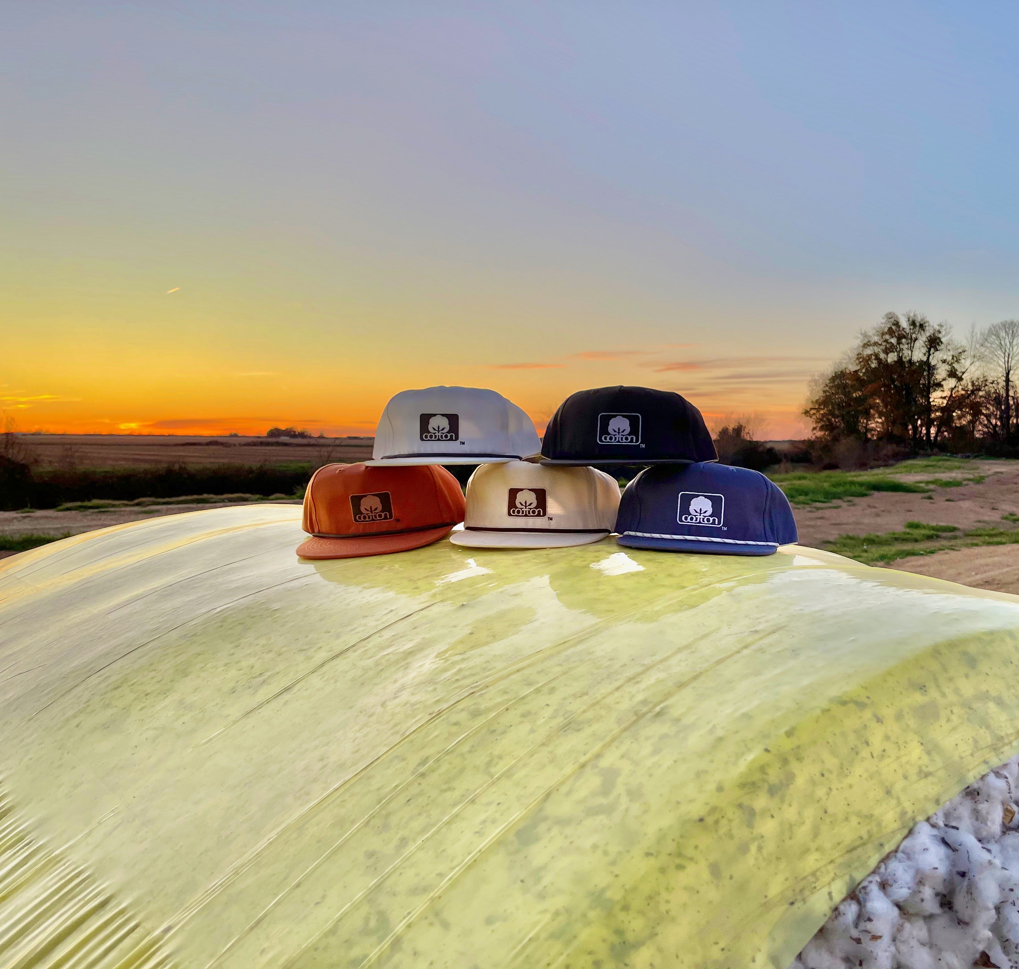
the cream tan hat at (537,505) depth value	102 centimetres.
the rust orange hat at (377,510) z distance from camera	109 centimetres.
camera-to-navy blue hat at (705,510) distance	93 centimetres.
